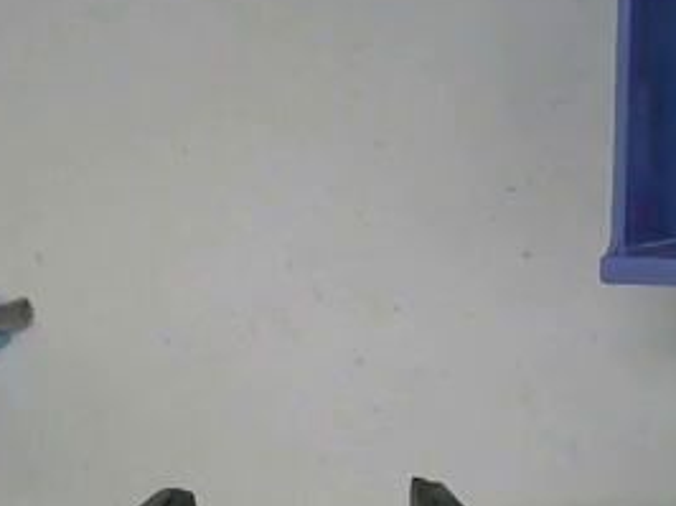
[request] What's the distance to point (x=651, y=92) from the camera position? Roughly is fine.
[reply] Roughly 18 cm
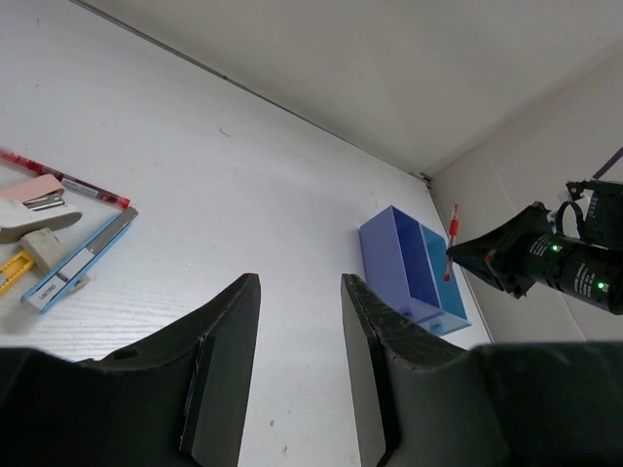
[request] What's the distance to point (x=101, y=350) from the camera position? Roughly is fine.
[reply] Roughly 29 cm
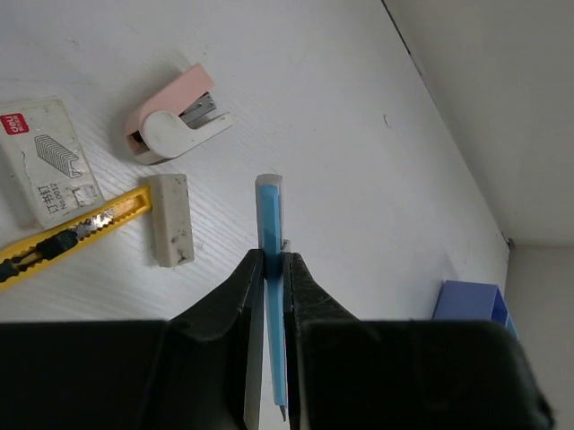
[request] What's the distance to point (x=257, y=285) from the camera position? Roughly is fine.
[reply] Roughly 11 cm
